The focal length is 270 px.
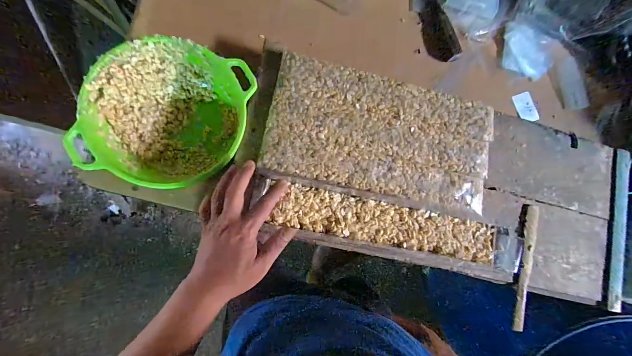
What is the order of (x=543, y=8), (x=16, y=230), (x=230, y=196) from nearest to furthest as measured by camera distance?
1. (x=230, y=196)
2. (x=543, y=8)
3. (x=16, y=230)

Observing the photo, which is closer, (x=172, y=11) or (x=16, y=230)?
(x=172, y=11)

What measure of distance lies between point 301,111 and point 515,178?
42.1cm

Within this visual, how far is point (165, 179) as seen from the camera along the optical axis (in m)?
0.441

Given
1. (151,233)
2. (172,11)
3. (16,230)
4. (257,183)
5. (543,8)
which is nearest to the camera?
(257,183)

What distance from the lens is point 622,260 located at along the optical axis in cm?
53.5

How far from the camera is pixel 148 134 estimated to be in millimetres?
433

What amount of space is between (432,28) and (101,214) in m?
1.500

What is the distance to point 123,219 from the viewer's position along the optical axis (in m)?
1.248

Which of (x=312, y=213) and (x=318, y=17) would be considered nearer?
(x=312, y=213)

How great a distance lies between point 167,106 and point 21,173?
56.79 inches

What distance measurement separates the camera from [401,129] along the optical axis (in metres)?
0.438

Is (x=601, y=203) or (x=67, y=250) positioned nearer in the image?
(x=601, y=203)

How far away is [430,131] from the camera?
44.3 centimetres

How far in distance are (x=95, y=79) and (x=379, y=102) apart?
0.402 m

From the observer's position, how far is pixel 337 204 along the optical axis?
0.407 metres

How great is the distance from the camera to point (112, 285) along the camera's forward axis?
1233 millimetres

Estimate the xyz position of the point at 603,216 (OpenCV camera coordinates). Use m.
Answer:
(0.553, 0.074, 0.522)

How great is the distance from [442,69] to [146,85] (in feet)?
1.714

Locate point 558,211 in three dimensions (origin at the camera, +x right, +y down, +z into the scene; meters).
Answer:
(0.450, 0.062, 0.505)

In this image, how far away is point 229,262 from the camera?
1.050 ft

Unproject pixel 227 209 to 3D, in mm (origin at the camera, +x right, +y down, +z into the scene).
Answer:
(-110, 39, 336)

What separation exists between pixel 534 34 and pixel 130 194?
0.847m
